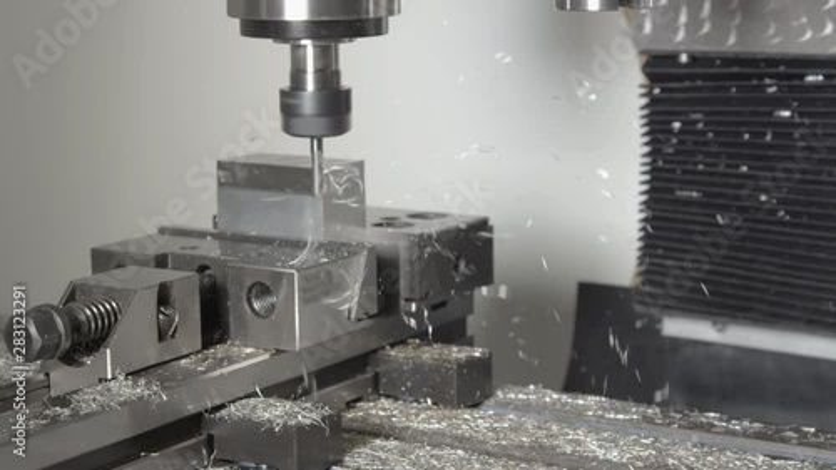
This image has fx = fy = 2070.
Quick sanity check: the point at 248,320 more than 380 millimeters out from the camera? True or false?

True

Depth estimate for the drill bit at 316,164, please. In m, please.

Close to 0.881 meters.

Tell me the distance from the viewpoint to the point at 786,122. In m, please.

The point at 786,122 sits about 0.997 meters away.

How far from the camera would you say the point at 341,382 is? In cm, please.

The point at 341,382 sits about 88.0 centimeters away.

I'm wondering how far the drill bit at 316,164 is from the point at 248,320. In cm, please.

About 7.9 centimeters apart.

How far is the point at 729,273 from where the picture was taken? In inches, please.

Close to 41.3 inches.

